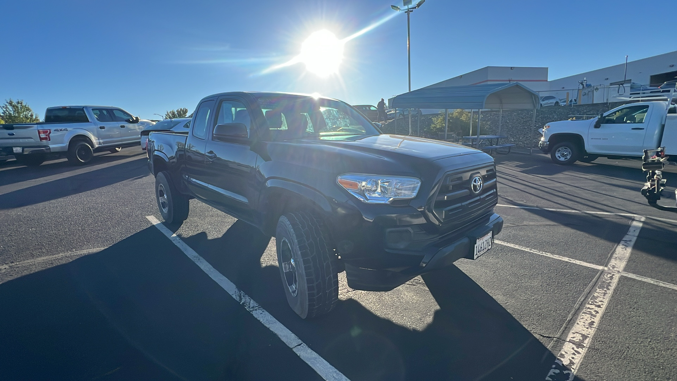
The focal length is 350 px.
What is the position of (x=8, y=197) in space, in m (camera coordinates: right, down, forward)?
(-7.20, 0.16, 7.62)

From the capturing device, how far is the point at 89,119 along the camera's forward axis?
1287 centimetres

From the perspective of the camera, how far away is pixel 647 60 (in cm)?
3950

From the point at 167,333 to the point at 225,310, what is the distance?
1.59 feet

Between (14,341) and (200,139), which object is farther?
(200,139)

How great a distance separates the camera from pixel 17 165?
13.3 m

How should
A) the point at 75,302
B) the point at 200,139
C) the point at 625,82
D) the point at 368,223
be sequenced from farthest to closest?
the point at 625,82 > the point at 200,139 > the point at 75,302 > the point at 368,223

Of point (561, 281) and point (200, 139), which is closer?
point (561, 281)

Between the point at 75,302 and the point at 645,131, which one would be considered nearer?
the point at 75,302

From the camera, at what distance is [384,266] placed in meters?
2.46

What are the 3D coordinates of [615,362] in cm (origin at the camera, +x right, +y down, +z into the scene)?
(187, 116, 236)

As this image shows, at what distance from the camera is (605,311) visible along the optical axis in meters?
2.96

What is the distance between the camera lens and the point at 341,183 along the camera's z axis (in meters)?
2.56

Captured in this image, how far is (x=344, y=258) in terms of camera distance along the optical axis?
2.59 m

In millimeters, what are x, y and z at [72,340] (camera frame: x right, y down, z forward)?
(-2045, 1153, 2686)

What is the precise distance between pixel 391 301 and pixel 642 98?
16936 millimetres

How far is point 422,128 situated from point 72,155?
756 inches

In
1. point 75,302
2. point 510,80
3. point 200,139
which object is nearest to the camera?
point 75,302

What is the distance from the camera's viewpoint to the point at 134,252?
4.43m

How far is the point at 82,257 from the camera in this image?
14.1ft

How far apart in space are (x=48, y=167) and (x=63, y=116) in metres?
1.90

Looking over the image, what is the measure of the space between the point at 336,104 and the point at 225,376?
10.5ft

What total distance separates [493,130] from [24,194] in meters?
20.8
